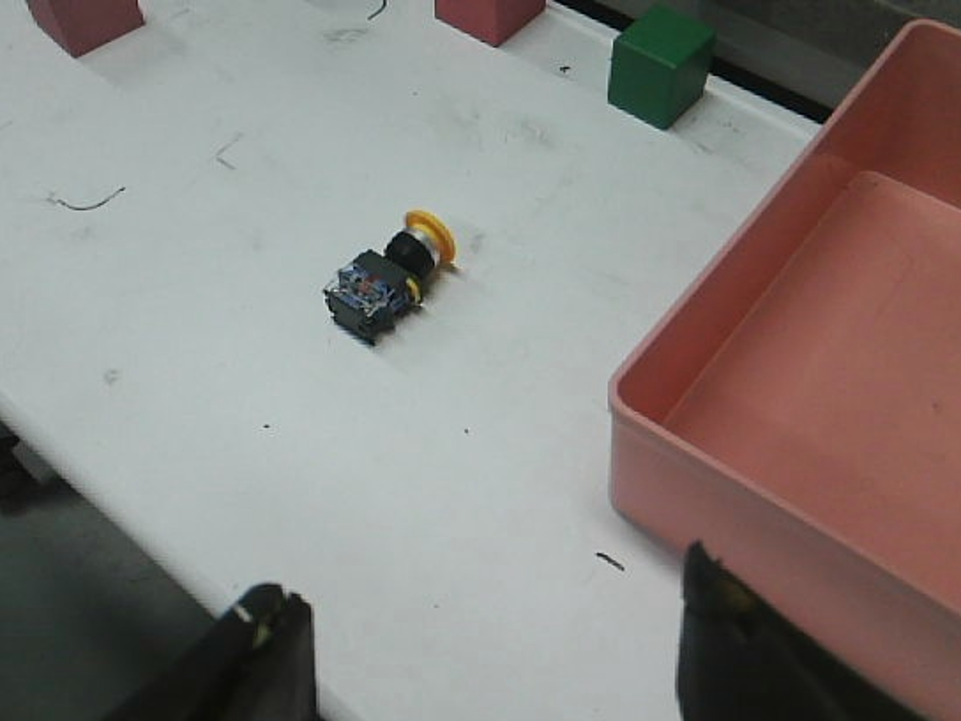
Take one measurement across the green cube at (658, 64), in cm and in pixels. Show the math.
Real size ≈ 6.9 cm
Edge pixels: (614, 42), (704, 87)
Apparent size = √((704 - 614)² + (87 - 42)²) = 101 px
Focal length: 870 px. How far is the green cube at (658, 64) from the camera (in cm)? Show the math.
Depth = focal length × real size / apparent size = 870 × 6.9 / 101 = 59.4 cm
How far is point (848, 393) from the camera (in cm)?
46.3
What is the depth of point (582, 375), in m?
0.478
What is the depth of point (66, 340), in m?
0.492
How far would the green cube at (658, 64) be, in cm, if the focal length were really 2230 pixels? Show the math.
Depth = focal length × real size / apparent size = 2230 × 6.9 / 101 = 152.3 cm
